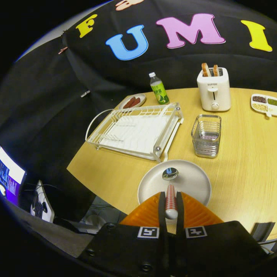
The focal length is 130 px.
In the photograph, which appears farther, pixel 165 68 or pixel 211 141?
pixel 165 68

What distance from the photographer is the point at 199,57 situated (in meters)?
0.510

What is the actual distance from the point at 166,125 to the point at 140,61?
641 millimetres

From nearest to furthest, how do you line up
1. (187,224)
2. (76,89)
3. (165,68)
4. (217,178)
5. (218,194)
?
(187,224) < (218,194) < (217,178) < (165,68) < (76,89)

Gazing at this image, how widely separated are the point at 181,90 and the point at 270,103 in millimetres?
504

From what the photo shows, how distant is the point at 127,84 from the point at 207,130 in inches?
32.13

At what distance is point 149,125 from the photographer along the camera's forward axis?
534mm

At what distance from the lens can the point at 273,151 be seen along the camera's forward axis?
19.4cm

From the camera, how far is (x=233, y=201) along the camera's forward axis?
186mm

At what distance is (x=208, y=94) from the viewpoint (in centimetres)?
37.3

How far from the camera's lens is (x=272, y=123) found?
0.797 feet

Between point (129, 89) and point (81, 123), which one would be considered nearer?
point (129, 89)

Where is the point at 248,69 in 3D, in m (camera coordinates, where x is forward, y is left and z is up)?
(0.396, -0.575, 0.478)

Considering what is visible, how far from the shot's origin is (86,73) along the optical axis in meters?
0.942

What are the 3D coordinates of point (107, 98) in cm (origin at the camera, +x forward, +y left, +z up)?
(114.0, 31.2, 43.0)

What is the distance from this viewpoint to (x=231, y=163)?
25.5cm

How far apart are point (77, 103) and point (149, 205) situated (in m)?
1.183
